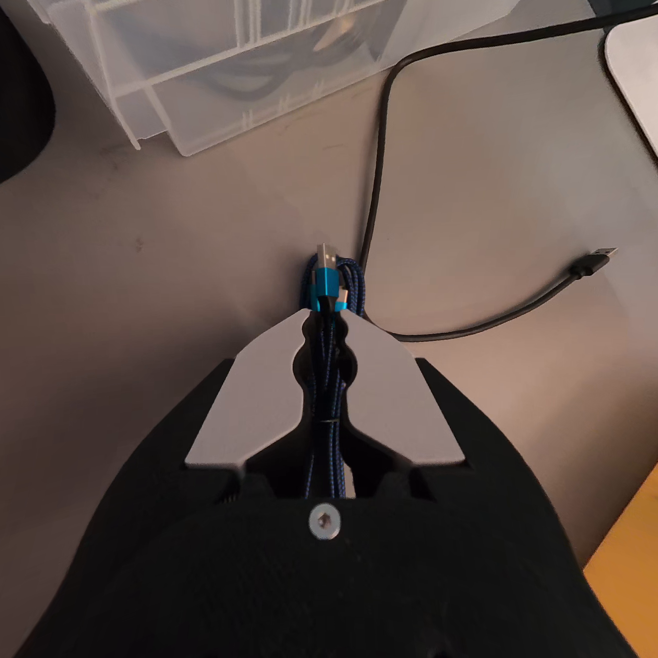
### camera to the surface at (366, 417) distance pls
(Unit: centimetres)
7

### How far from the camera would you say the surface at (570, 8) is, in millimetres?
226

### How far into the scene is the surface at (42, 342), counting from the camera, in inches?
5

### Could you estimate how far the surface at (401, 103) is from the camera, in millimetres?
184

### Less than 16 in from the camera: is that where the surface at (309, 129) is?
Yes

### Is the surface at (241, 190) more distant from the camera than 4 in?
Yes

